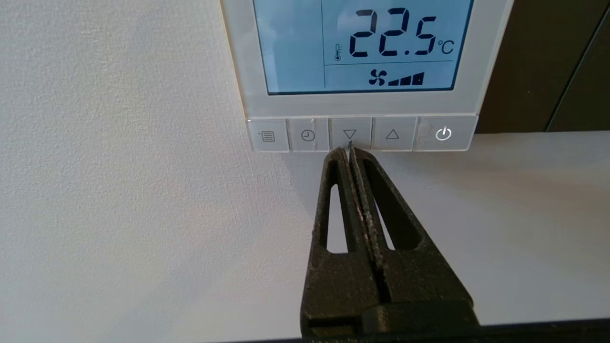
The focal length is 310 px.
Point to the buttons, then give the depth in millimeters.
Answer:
(350, 135), 119 millimeters

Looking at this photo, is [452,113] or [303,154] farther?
[303,154]

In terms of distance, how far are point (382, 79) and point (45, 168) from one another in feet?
0.58

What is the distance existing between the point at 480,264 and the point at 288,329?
0.15 meters

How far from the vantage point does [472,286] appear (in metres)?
0.19

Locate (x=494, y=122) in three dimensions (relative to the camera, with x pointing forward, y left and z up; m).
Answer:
(0.118, -0.073, 0.020)

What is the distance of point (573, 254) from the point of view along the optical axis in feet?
0.56

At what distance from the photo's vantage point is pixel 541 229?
0.529ft

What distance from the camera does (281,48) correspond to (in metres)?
0.10

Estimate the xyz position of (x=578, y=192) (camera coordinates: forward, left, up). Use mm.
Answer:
(146, -131, -9)

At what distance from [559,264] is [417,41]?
6.53 inches

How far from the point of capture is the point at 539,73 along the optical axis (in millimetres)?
104

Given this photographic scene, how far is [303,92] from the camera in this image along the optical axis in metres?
0.11

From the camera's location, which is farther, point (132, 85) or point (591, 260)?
point (591, 260)

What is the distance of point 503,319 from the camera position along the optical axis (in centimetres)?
20.6

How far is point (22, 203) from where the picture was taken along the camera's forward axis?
0.17m

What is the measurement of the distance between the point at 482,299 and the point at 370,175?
0.15 meters
